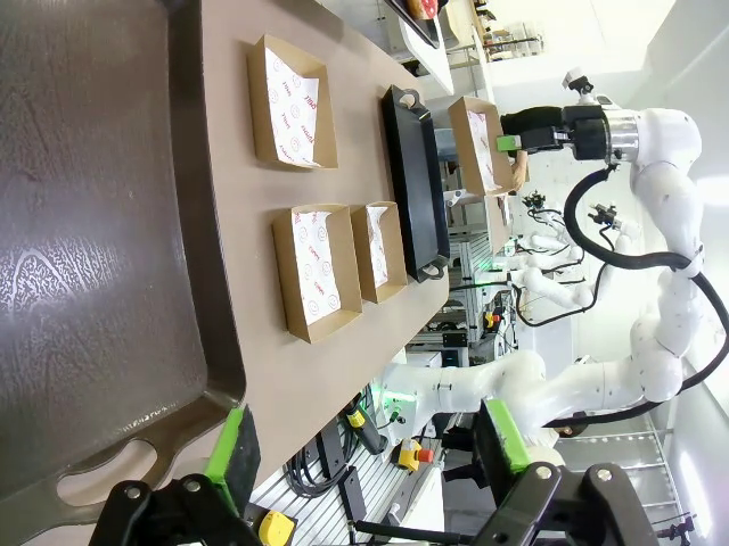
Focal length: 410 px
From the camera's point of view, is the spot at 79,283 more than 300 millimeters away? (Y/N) N.
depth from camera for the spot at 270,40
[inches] 15.5 inches.
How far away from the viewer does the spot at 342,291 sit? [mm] 545 millimeters.
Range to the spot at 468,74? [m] 3.640 meters.
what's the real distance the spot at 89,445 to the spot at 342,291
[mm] 376 millimeters.
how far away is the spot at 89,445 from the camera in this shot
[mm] 216 millimeters.
